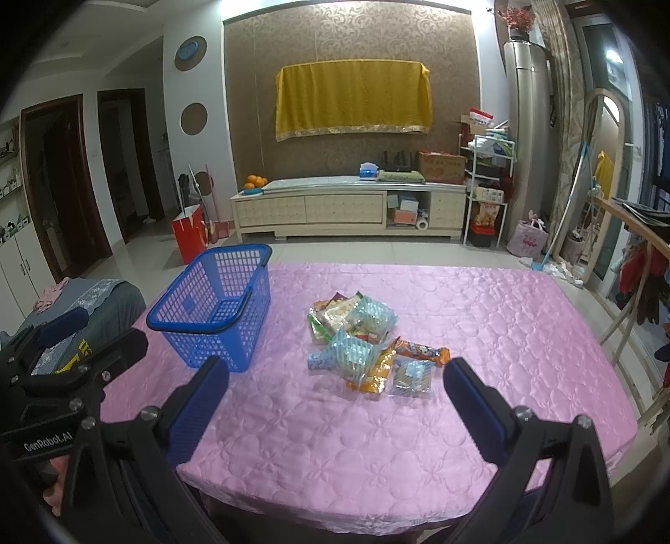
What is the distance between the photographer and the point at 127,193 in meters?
2.864

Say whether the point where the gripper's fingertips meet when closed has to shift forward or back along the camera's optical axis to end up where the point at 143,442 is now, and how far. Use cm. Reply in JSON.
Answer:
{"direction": "back", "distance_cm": 8.2}

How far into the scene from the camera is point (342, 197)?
1.678 meters

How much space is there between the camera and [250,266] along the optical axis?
0.544 m

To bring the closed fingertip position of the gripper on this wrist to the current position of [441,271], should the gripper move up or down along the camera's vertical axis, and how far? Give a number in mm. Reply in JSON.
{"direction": "up", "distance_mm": 70}

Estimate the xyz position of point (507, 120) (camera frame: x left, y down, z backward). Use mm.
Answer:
(-1317, -1260, -1336)

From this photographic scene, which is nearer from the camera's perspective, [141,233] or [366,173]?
[366,173]

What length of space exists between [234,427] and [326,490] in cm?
16.2

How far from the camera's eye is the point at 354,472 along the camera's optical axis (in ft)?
0.846

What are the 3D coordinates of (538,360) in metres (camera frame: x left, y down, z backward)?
(-0.383, 0.144, -0.359)

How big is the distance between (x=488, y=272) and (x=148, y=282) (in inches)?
80.43

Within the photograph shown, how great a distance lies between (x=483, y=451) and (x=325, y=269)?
24.47 inches

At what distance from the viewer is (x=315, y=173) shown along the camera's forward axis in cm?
194.9

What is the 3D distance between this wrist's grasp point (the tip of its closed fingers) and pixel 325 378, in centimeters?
28.7

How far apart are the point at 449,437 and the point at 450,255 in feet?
4.937

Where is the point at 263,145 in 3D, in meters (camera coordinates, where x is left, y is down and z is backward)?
(0.602, -1.146, -1.838)

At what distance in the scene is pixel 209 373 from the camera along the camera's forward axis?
0.291 feet

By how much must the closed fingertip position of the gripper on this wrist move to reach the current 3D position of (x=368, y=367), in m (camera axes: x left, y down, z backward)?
(-0.046, 0.087, -0.236)

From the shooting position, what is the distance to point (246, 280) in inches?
22.11

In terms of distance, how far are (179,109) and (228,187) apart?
0.961 m

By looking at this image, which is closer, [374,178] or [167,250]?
[374,178]

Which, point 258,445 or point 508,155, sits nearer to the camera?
point 258,445

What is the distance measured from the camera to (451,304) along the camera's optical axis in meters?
0.520

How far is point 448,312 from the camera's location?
0.502 metres

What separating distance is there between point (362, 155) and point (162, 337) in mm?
1861

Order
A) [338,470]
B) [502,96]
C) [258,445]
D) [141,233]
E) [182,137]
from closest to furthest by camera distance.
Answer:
[338,470], [258,445], [502,96], [182,137], [141,233]

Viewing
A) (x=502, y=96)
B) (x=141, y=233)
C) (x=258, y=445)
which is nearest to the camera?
(x=258, y=445)
